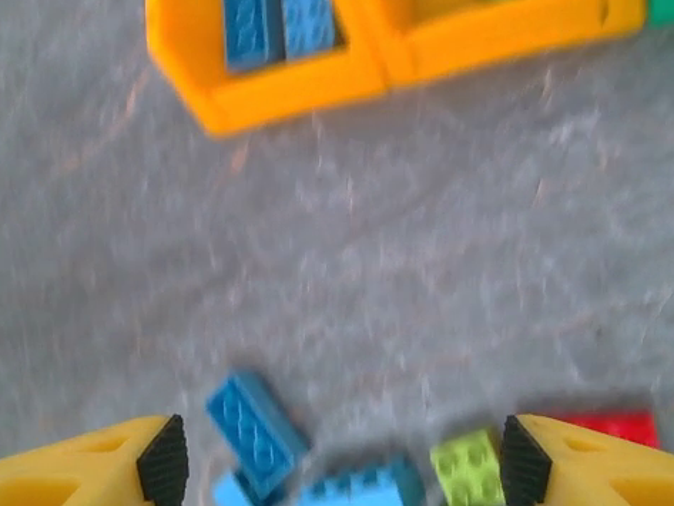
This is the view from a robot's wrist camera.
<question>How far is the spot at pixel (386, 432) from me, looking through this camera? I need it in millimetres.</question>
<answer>317 millimetres</answer>
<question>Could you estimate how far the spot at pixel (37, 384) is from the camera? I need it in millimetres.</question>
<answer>448 millimetres</answer>
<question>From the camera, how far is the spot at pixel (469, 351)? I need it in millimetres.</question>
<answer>298 millimetres</answer>
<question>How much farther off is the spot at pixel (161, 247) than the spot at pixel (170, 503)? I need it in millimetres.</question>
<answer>307 millimetres</answer>
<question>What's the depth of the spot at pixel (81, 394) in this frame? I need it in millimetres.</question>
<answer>425 millimetres</answer>
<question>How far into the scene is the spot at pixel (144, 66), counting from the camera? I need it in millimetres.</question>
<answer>411 millimetres</answer>
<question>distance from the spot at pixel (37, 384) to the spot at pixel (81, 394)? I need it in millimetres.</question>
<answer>51 millimetres</answer>
